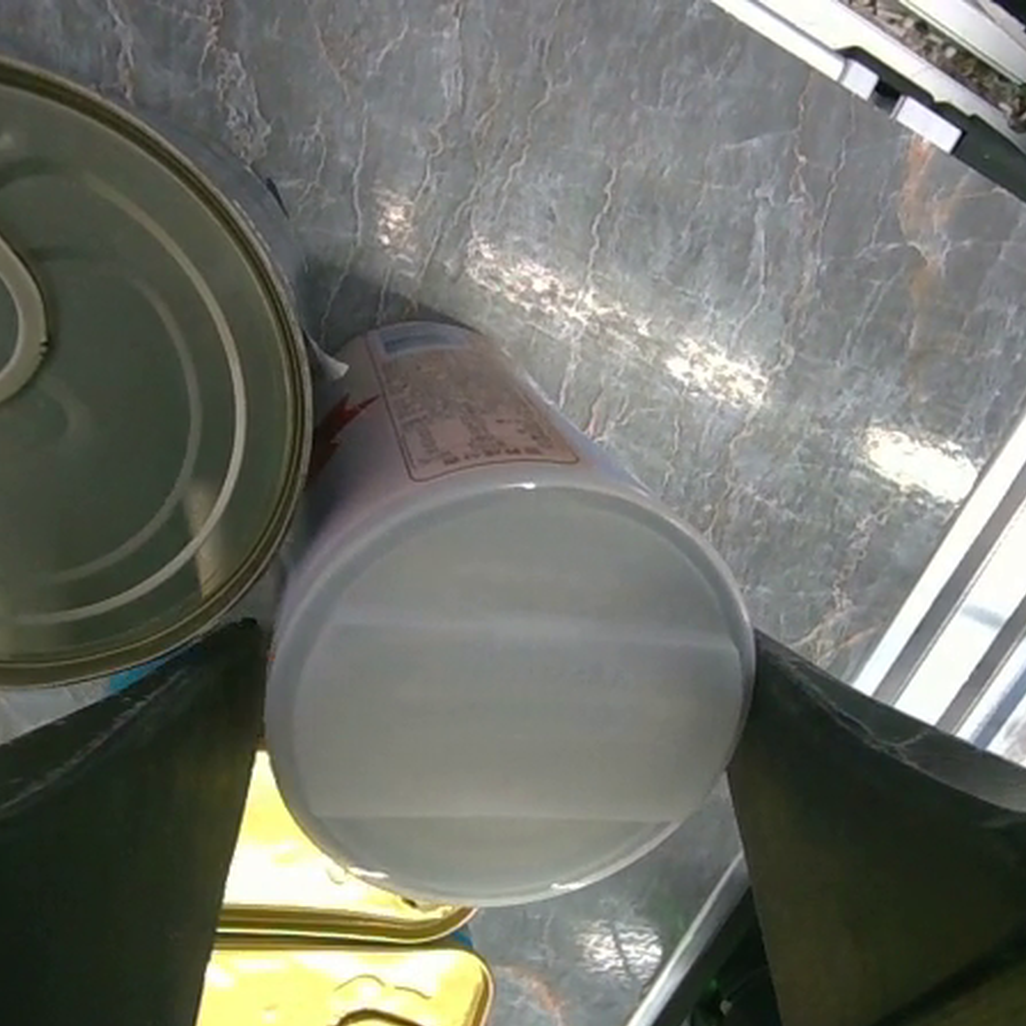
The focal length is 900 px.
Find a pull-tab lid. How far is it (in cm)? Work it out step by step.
Location: (33, 361)
Edges: (34, 74), (34, 682)
Size in pixels = 682 - 74 = 608 px
True size: about 7.3 cm
Depth = focal length * true size / size in pixels = 900 * 7.3 / 608 = 10.8 cm
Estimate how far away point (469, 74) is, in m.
0.195
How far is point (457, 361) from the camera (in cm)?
17.1
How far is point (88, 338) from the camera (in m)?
0.104
